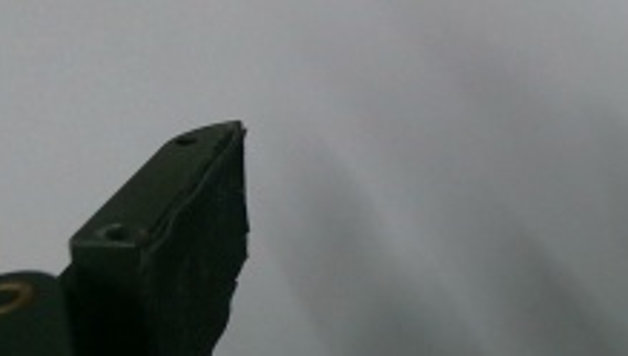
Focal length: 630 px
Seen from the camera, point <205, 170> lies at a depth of 8.1 centimetres.
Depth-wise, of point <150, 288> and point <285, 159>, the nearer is point <150, 288>.
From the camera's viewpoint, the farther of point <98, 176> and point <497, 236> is point <98, 176>.
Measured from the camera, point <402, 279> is 12.8 centimetres away.
